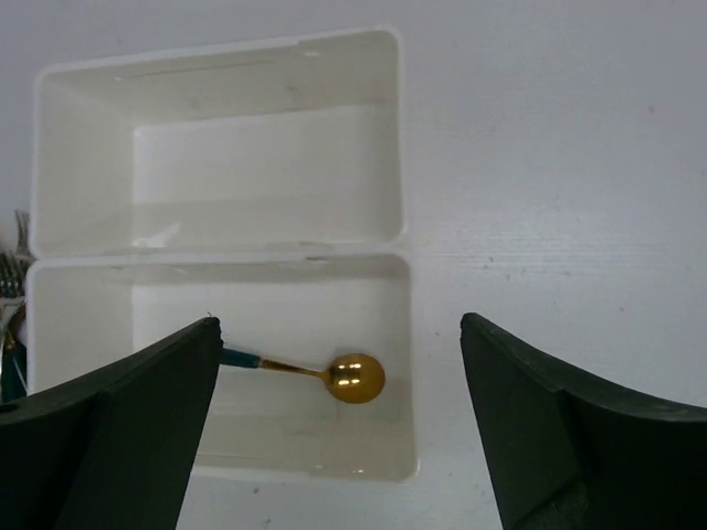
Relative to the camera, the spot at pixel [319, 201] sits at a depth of 363 mm.
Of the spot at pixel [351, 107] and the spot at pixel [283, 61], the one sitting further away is the spot at pixel [351, 107].
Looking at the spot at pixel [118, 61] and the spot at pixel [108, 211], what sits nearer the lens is the spot at pixel [118, 61].
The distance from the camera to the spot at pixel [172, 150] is 388 mm.
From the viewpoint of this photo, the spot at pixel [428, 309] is 346 mm away.
